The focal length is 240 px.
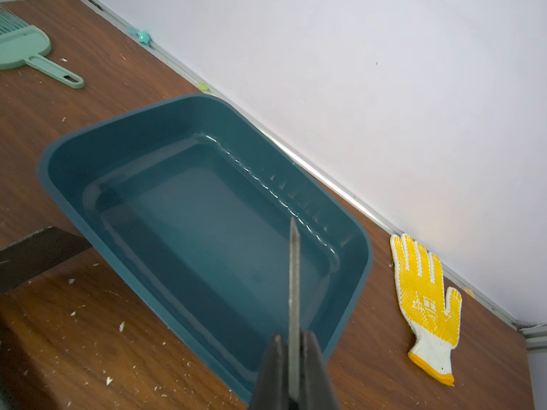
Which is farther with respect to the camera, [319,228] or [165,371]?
[319,228]

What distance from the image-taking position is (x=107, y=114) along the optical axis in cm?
42.2

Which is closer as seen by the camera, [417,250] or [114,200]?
[114,200]

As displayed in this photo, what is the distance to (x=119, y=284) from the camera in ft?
0.945

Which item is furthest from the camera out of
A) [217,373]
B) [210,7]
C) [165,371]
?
[210,7]

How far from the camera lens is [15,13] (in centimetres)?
47.3

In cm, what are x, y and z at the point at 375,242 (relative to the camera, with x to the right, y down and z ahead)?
(19.1, 6.5, 44.3)

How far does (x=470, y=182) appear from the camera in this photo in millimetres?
359

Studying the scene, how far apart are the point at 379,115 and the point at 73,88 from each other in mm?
506

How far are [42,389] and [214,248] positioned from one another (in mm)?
197

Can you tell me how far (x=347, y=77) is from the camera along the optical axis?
37.4cm

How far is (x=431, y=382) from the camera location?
0.330 metres

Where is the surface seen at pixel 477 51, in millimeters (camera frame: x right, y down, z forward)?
(241, -169, 280)

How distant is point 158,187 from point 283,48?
0.939 ft

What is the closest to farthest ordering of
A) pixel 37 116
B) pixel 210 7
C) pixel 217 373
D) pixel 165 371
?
pixel 217 373 → pixel 165 371 → pixel 37 116 → pixel 210 7

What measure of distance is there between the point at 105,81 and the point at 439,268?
69.5cm

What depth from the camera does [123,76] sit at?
487mm

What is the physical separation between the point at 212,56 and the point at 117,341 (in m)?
0.466

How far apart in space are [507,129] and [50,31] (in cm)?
77.7

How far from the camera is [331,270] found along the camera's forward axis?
0.374 meters

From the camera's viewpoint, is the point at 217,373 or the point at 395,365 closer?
the point at 217,373

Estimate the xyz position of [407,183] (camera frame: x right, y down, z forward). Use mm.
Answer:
(232, -34, 412)

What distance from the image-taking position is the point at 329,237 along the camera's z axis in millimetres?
383
